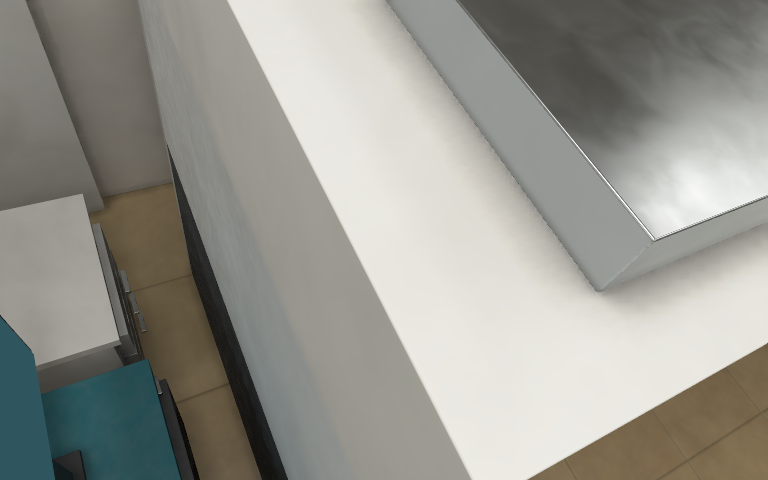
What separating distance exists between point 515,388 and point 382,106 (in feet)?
0.709

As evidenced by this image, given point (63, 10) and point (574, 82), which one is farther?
point (63, 10)

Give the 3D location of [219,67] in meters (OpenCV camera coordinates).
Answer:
(-0.159, -0.167, 0.519)

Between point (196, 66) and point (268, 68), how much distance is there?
292 mm

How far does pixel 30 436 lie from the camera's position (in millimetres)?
1106

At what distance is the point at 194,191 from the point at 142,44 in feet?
3.563

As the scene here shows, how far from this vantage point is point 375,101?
1.285 feet

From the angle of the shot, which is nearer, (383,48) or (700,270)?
(700,270)

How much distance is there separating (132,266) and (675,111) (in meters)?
2.713

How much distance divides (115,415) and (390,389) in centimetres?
150.3

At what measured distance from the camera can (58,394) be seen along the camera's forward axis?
1.549m

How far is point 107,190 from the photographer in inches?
110.49

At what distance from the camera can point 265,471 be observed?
6.430ft

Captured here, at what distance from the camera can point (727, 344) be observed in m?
0.332

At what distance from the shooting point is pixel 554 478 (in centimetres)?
247.5

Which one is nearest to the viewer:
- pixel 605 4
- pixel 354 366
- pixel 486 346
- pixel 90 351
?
pixel 486 346

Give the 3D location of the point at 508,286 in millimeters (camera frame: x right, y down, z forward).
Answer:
(75, 28, 324)

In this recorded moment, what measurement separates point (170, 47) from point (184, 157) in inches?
16.22

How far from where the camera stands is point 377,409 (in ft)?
1.191

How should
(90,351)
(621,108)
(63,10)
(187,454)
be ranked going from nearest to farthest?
(621,108), (187,454), (90,351), (63,10)

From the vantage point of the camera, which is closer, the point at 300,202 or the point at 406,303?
the point at 406,303

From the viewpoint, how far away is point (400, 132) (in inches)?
14.92

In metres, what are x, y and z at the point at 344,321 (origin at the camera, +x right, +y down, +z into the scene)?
(-0.028, 0.057, 0.376)
